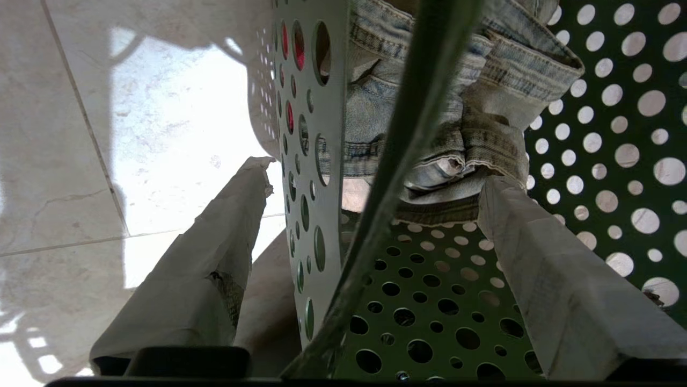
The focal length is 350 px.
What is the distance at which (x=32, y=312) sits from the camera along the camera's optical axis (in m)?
0.431

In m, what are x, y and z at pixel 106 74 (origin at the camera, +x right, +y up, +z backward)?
(-0.239, 0.124, -0.348)

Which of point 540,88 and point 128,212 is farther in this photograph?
point 128,212

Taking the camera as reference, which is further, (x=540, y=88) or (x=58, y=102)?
(x=58, y=102)

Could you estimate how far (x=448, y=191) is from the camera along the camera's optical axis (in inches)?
11.07

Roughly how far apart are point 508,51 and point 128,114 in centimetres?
36.5

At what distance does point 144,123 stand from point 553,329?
410mm

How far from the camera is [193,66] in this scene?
0.364m

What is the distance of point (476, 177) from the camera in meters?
0.260

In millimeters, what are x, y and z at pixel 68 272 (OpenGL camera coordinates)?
(-336, -90, -422)

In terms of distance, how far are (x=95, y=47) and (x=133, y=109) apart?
0.210ft

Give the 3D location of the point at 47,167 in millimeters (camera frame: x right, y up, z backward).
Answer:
(-317, 32, -369)

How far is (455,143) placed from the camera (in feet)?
0.751

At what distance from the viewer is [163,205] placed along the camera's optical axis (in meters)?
0.418

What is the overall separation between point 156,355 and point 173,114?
1.221 ft

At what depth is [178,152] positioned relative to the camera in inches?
15.61

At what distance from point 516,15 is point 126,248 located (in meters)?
0.467

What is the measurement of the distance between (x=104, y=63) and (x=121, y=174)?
11.8cm

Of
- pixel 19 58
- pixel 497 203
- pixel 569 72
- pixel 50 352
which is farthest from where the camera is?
pixel 50 352

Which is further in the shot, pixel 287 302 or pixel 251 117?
pixel 287 302

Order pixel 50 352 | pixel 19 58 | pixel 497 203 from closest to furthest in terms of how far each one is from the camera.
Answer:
pixel 497 203
pixel 19 58
pixel 50 352

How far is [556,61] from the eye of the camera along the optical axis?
22.4 cm

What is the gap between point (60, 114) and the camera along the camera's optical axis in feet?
1.153
